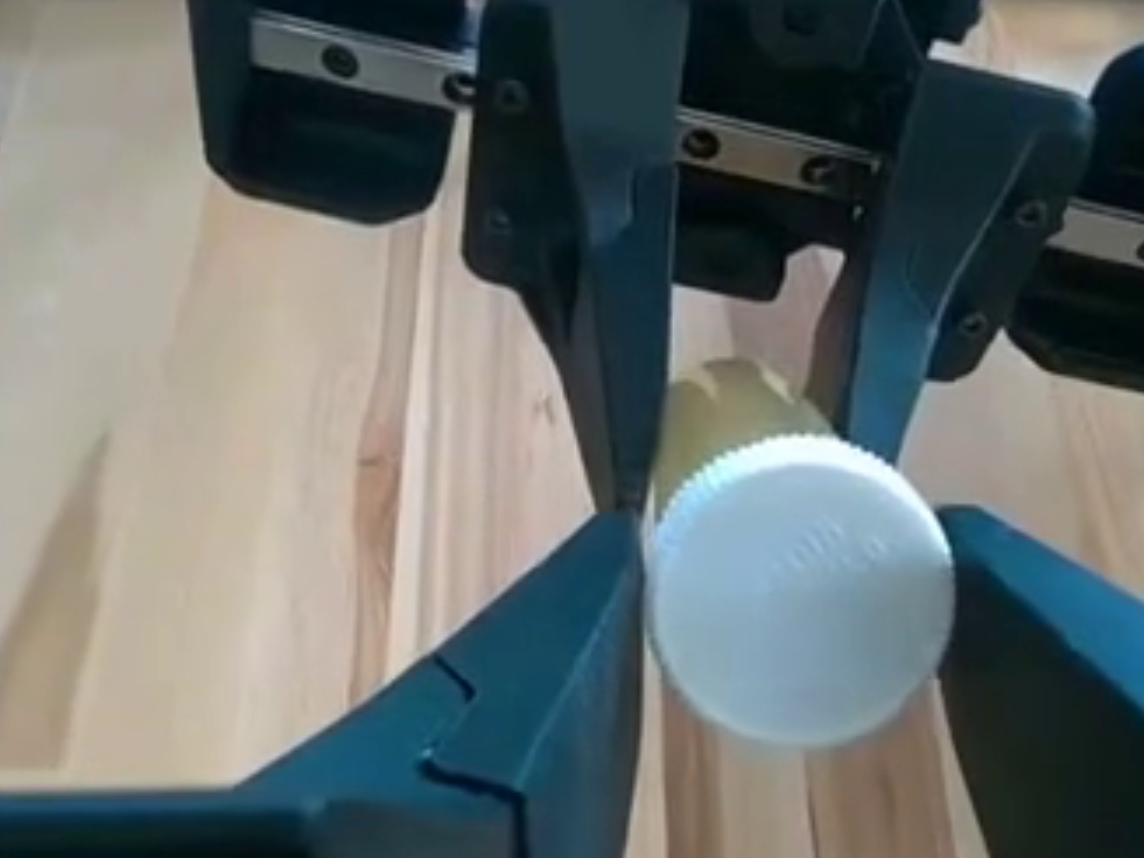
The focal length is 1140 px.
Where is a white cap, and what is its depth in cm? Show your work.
Pixel: (802, 562)
Edge pixels: (801, 436), (801, 744)
Span in the image = 744 − 436 = 308 px
Real span ≈ 2.7 cm
Depth = focal length × real span ÷ span in the image = 1140 × 2.7 ÷ 308 = 10.0 cm
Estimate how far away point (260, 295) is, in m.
0.429
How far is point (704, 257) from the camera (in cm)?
19.8
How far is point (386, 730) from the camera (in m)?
0.064
